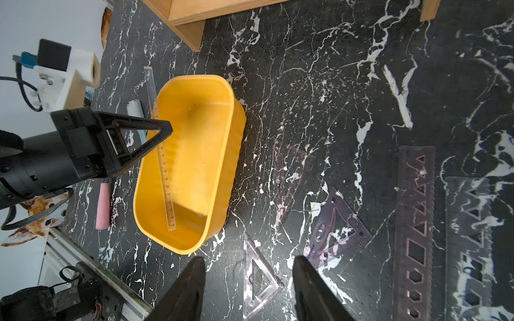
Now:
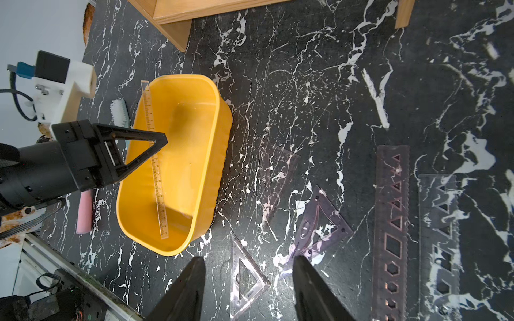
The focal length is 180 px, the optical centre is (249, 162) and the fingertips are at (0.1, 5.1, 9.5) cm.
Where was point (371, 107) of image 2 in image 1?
[393, 105]
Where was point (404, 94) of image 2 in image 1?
[429, 92]
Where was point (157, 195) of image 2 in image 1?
[166, 194]
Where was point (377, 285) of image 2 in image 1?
[398, 292]
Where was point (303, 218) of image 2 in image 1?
[318, 220]
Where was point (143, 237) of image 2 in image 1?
[158, 235]
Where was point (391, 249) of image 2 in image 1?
[414, 256]
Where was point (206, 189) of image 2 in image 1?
[220, 188]
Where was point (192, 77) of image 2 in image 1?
[206, 77]
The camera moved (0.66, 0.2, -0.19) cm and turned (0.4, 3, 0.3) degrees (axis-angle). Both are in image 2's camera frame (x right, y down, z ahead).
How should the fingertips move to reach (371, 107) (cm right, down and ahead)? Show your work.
Same point in image 1: (393, 105)
Lens distortion: small
Corrected for the turn = (393, 105) rotated by (-0.4, -3, -0.3) degrees = (378, 108)
Shift in x = 378 − 371 = 7 px, too small to triangulate
Depth by eye ≈ 23.1 cm
Right of the camera ≈ 15.7 cm
Down from the camera ≈ -6.7 cm
Offset = (right, down, depth) − fingertips = (15.7, -6.7, 23.1) − (0.1, 5.1, 9.5) = (15.6, -11.8, 13.6) cm
Is that point where the fingertips would close? no
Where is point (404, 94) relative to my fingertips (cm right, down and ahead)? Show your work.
Same point in image 1: (429, 92)
Lens distortion: small
Corrected for the turn = (429, 92) rotated by (-0.4, -3, -0.3) degrees = (410, 96)
Shift in x = 410 − 404 = 6 px, too small to triangulate
Depth by eye ≈ 21.9 cm
Right of the camera ≈ 18.9 cm
Down from the camera ≈ -7.7 cm
Offset = (right, down, depth) − fingertips = (18.9, -7.7, 21.9) − (0.1, 5.1, 9.5) = (18.8, -12.8, 12.4) cm
Is that point where the fingertips would close? no
